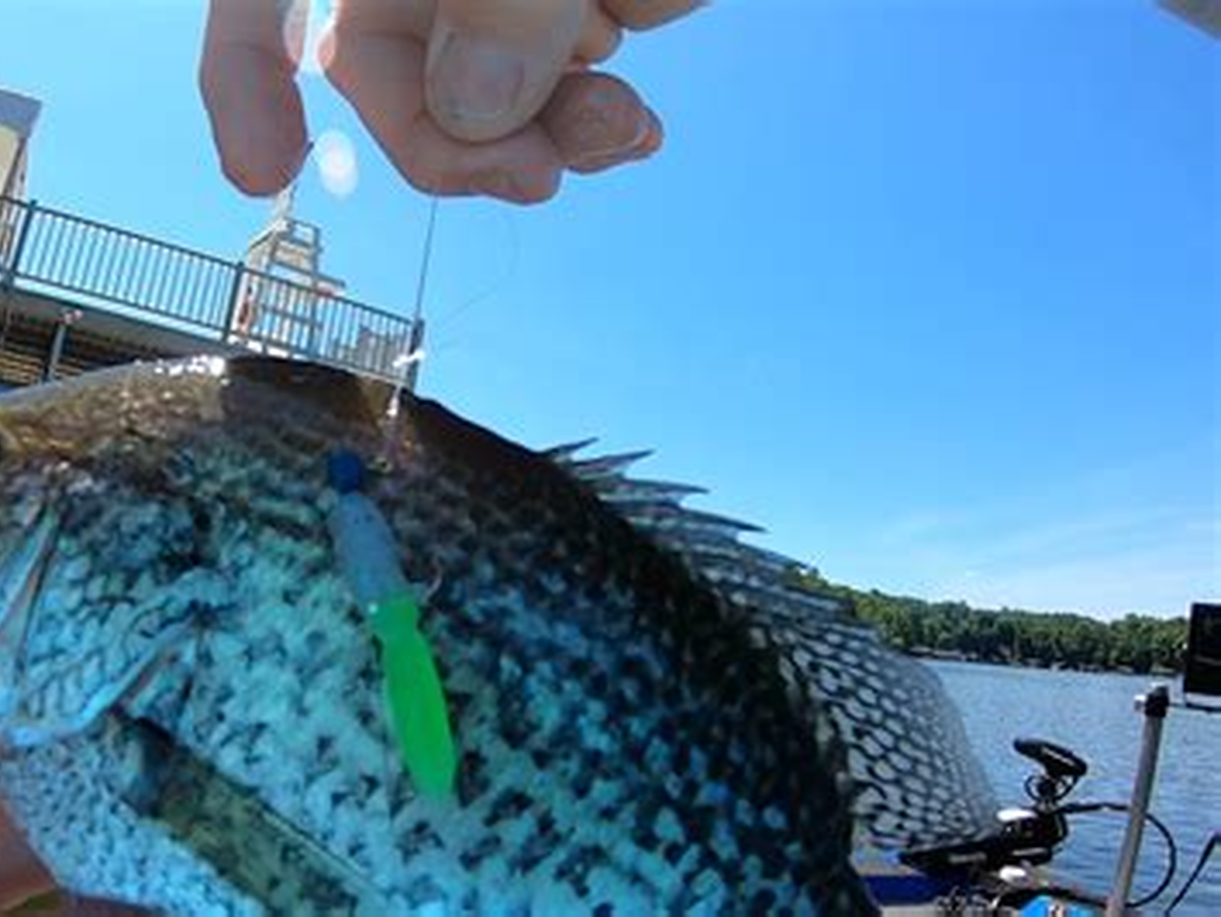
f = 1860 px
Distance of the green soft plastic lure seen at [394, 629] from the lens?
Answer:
About 10.1 in.
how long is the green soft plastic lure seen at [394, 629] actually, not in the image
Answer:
About 2.0 in.
